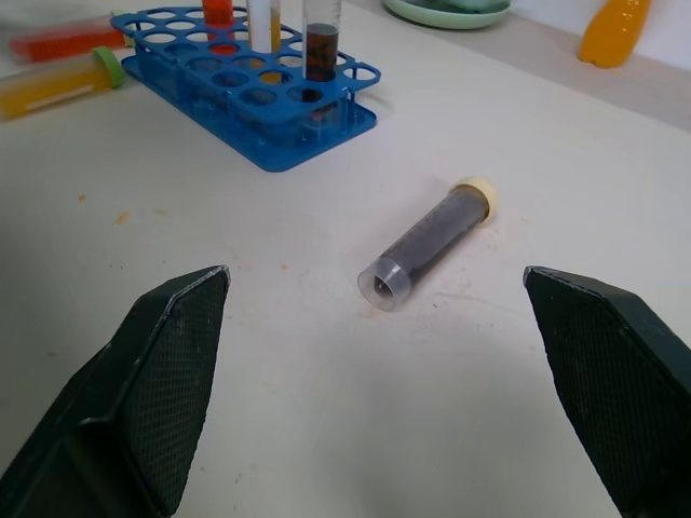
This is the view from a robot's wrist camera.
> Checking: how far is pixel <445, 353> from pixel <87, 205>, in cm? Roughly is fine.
25 cm
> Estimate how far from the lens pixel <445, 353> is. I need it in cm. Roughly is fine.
22 cm
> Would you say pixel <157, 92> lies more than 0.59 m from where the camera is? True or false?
false
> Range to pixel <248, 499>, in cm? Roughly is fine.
16 cm
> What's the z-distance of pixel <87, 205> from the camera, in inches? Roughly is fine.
11 in
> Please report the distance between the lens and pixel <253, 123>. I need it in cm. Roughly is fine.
33 cm
